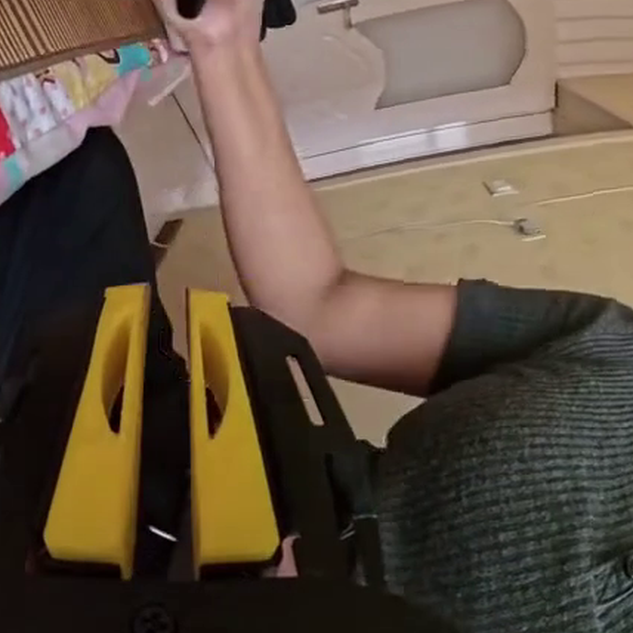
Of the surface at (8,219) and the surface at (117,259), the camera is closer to the surface at (8,219).
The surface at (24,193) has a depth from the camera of 472 mm.
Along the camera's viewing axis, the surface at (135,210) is 612 mm out.
